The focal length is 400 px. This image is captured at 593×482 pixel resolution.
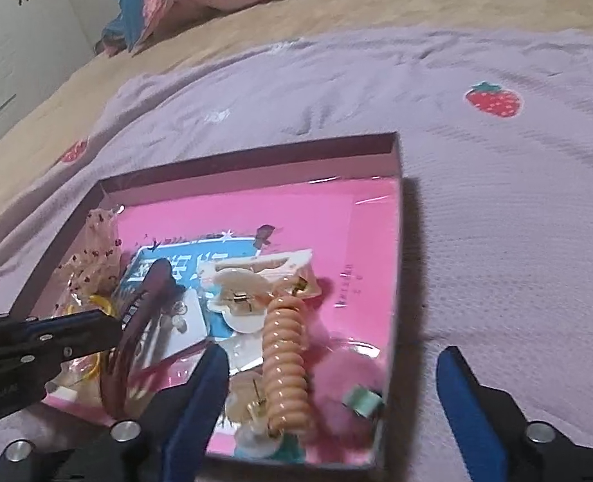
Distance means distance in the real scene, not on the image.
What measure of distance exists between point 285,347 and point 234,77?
481 millimetres

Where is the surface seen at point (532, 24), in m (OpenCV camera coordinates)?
(0.372, -0.359, 0.486)

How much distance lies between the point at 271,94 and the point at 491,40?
31.0cm

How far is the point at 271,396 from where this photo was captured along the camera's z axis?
0.506ft

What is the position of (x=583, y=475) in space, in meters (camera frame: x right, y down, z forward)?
(0.059, 0.049, 0.055)

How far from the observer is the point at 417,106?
0.358 m

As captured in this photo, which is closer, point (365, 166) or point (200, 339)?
point (200, 339)

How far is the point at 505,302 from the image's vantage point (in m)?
0.192

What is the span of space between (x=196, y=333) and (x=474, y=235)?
0.605 ft

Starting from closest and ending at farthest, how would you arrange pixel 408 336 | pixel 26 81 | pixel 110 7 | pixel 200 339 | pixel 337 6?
pixel 408 336, pixel 200 339, pixel 337 6, pixel 26 81, pixel 110 7

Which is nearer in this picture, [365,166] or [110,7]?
[365,166]

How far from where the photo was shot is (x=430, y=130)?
1.060ft

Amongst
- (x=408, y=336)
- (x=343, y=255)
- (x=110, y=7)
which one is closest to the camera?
(x=408, y=336)

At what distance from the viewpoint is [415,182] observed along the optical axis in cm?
28.2

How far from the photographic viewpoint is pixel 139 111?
0.566 m

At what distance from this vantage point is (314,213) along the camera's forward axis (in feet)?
0.958

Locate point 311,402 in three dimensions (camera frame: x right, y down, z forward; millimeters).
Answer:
(6, 69, 159)

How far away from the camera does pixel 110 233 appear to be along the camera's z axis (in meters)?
0.289

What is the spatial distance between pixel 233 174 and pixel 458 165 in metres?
0.186

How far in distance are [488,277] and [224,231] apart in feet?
0.639

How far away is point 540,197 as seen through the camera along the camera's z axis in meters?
0.233

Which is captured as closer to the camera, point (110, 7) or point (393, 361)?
point (393, 361)

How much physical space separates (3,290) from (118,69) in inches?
38.01
